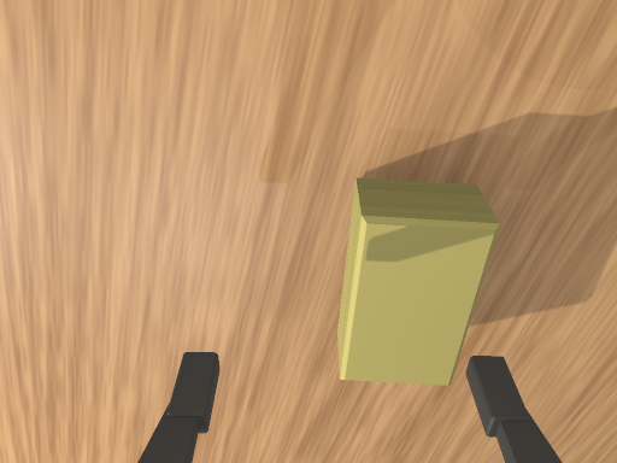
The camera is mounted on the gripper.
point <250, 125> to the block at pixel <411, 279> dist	6.3 cm.
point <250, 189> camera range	15.3 cm.
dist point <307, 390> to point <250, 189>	9.2 cm.
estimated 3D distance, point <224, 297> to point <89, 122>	7.2 cm.
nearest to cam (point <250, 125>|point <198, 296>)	Point <250, 125>.
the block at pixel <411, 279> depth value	13.8 cm.
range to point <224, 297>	17.6 cm.
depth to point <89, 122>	14.3 cm.
